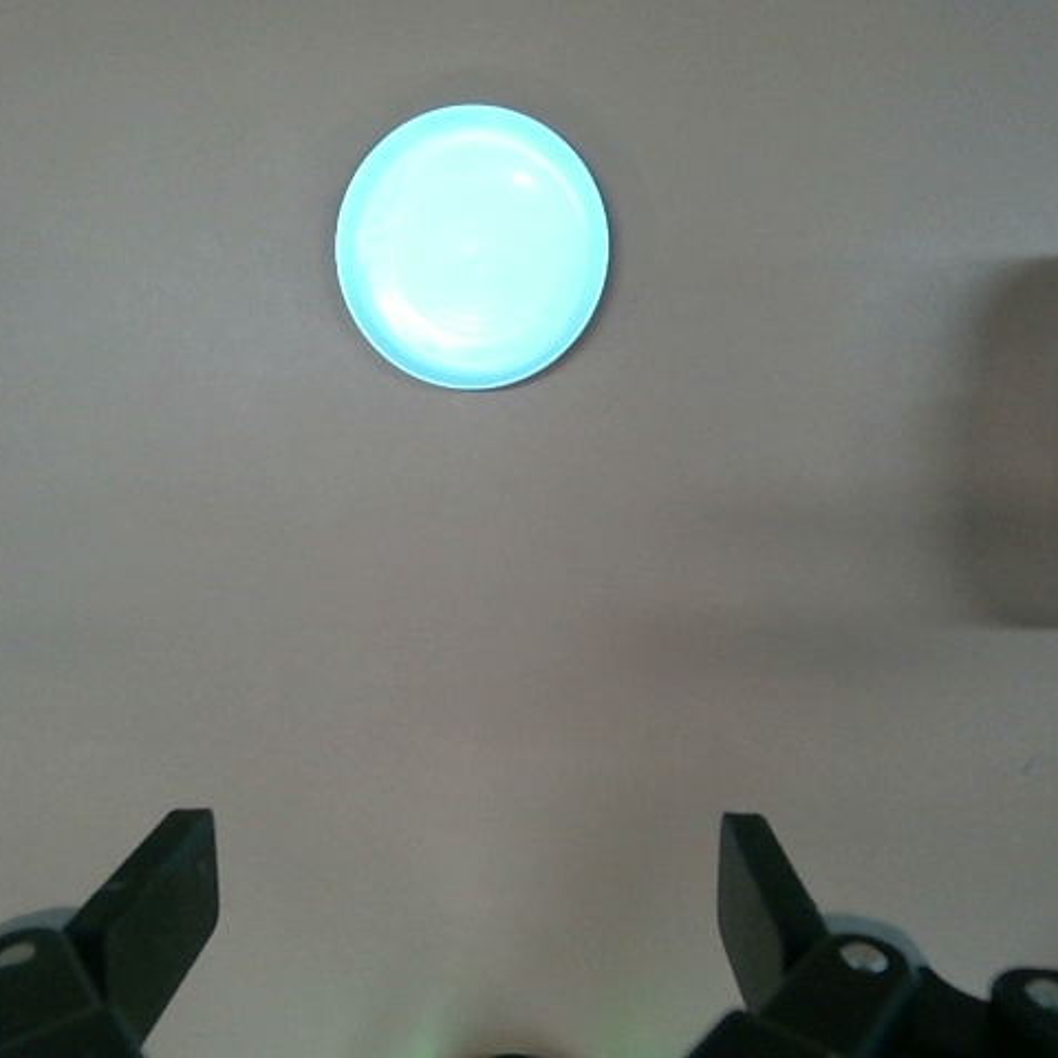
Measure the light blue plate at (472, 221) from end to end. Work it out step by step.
Real size ≈ 18.5 cm
Endpoints: (373, 344), (569, 148)
Size in the image = √((569 − 373)² + (344 − 148)²) = 277 px
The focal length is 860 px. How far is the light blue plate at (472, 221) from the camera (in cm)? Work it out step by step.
Distance from the camera = focal length × real size ÷ size in the image = 860 × 18.5 ÷ 277 = 57.4 cm
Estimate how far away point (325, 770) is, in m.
0.66
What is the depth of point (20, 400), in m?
0.63
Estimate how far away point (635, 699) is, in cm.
63.8
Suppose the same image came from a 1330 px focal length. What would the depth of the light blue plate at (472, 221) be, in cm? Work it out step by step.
Distance from the camera = focal length × real size ÷ size in the image = 1330 × 18.5 ÷ 277 = 88.8 cm
